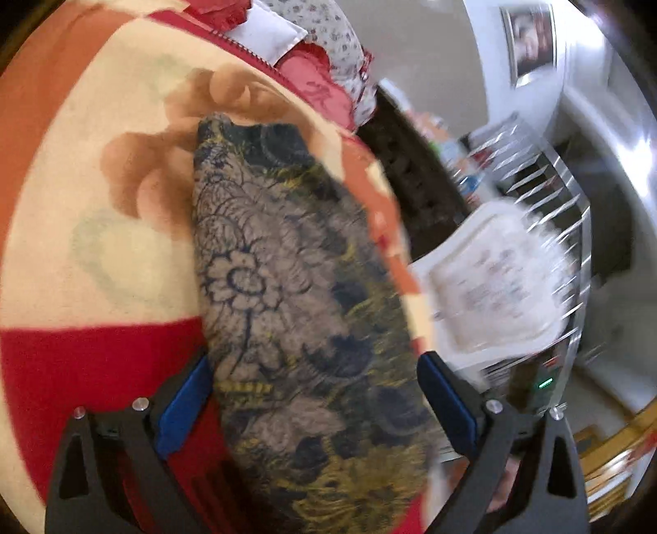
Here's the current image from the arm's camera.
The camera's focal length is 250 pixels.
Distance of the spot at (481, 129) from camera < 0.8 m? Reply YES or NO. NO
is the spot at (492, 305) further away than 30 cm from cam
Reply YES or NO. YES
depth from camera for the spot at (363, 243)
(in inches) ~9 in
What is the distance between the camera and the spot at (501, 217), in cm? ~61 cm
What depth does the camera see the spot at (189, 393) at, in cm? ~8 cm
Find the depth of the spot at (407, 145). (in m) ~1.04 m
